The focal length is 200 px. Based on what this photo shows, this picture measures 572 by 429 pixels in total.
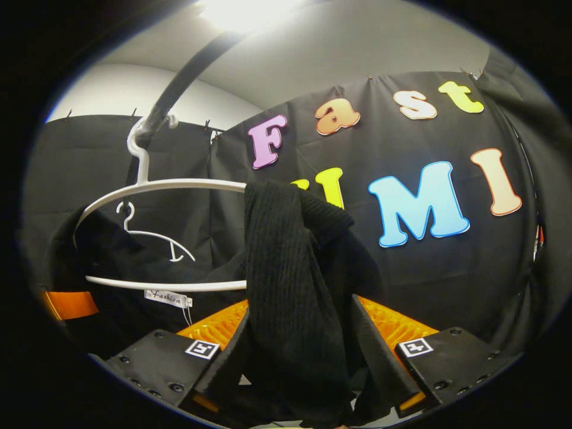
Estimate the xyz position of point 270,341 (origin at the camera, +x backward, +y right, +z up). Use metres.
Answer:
(-0.094, -0.013, -0.089)

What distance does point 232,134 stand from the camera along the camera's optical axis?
1.096 meters

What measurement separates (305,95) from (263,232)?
3.566 feet

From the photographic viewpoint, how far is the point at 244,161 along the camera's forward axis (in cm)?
103.6

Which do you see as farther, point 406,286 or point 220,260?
point 220,260

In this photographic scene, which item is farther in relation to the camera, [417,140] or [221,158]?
[221,158]

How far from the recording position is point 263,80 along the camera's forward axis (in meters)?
1.639

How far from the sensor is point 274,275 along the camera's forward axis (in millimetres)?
111

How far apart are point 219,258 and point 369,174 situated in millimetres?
891

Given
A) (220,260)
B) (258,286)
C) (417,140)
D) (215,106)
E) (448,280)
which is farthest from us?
(215,106)

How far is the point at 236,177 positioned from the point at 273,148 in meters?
0.279

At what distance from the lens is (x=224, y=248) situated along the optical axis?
3.212 ft

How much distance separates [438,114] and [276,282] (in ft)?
3.033

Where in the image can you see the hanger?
(161,186)

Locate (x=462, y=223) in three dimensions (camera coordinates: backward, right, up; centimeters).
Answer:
(-43.5, 58.3, -3.1)

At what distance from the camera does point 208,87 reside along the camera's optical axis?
1.635 m

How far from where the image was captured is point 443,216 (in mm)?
482

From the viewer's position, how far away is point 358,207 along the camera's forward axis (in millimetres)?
680
